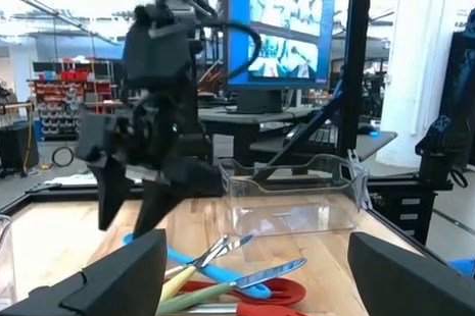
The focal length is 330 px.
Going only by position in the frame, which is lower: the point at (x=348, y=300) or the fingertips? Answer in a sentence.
In the frame, the point at (x=348, y=300) appears lower than the fingertips.
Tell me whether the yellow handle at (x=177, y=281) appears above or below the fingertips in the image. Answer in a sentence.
The yellow handle at (x=177, y=281) appears below the fingertips in the image.
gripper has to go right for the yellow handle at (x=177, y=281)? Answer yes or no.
no
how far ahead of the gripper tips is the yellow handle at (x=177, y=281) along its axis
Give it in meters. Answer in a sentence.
Projected onto the approach axis, the distance from the fingertips to the yellow handle at (x=177, y=281) comes to 0.235 meters.
